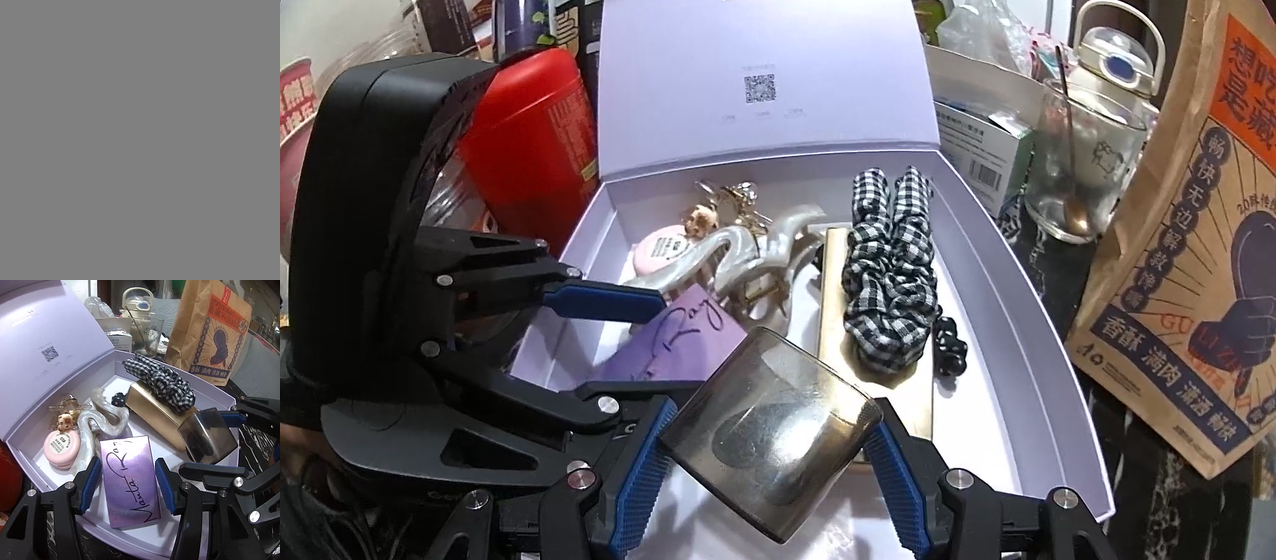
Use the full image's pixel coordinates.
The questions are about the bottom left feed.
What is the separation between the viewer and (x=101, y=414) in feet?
0.468

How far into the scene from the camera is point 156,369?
0.141 m

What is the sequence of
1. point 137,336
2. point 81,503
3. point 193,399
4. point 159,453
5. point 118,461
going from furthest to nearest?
point 137,336
point 159,453
point 193,399
point 118,461
point 81,503

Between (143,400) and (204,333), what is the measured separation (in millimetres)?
170

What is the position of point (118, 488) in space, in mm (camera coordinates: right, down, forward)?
(-19, 62, 106)

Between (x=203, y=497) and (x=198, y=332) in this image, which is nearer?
(x=203, y=497)

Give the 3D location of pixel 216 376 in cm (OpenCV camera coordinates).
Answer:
(17.9, -10.2, 25.7)

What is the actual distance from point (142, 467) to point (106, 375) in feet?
0.560

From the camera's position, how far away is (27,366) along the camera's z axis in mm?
102

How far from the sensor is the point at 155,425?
0.531 feet

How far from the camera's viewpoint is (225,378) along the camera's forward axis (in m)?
0.270

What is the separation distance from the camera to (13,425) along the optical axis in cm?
9.1

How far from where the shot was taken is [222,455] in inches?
3.35

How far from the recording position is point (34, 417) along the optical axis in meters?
0.114

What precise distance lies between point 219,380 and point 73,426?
0.318m

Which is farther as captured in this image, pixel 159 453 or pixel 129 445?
pixel 159 453

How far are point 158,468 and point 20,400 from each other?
0.519 ft

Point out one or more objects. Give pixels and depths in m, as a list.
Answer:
- purple carton [131,480]: 0.111 m
